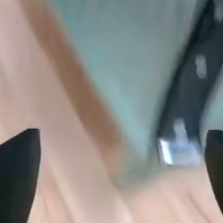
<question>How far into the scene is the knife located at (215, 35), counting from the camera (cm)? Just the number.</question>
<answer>18.1</answer>
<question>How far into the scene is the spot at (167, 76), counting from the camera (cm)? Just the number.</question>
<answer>17.5</answer>
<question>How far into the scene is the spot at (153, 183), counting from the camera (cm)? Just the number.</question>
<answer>29.2</answer>
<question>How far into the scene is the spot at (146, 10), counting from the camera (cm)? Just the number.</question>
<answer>18.7</answer>
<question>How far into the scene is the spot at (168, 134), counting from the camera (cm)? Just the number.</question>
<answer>16.2</answer>
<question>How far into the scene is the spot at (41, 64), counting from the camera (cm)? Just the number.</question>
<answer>32.7</answer>
